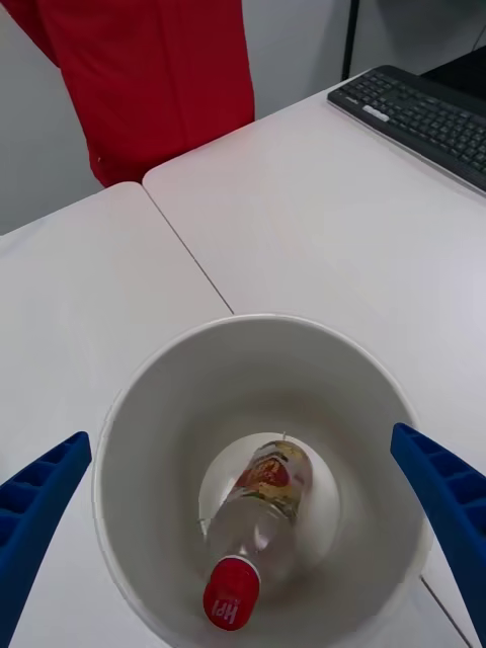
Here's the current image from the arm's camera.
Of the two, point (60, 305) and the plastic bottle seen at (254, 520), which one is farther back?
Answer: Point (60, 305) lies farther out.
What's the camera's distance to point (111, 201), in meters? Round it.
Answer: Close to 0.70 meters.
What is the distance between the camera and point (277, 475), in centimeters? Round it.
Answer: The depth is 33 centimeters.
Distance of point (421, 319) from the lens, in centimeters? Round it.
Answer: About 53 centimeters.
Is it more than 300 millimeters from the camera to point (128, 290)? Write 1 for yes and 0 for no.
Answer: 1
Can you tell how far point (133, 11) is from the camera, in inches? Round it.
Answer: Point (133, 11) sits about 23 inches away.
